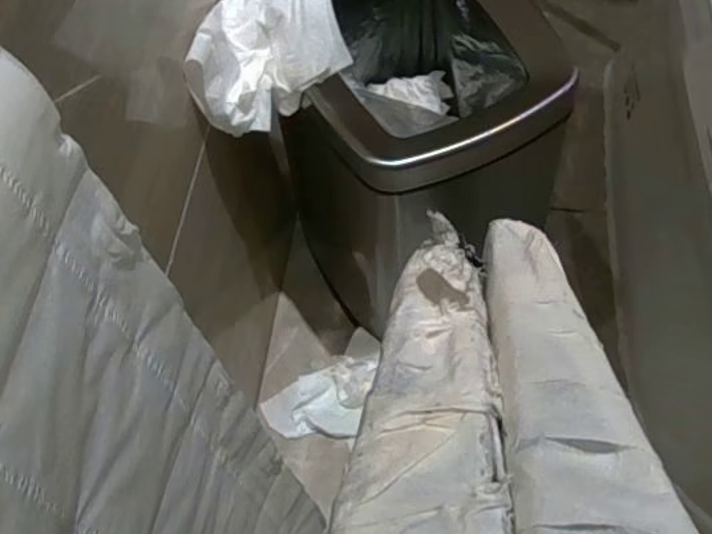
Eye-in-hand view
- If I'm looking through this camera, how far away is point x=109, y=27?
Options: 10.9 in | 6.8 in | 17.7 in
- 17.7 in
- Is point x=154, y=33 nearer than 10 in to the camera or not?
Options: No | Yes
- No
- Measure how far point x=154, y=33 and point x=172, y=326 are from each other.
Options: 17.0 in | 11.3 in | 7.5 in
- 11.3 in
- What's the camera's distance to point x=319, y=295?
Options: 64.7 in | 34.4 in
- 34.4 in
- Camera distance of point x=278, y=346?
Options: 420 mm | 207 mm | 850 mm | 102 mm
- 850 mm
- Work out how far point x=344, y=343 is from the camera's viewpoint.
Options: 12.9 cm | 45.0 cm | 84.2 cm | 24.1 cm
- 84.2 cm
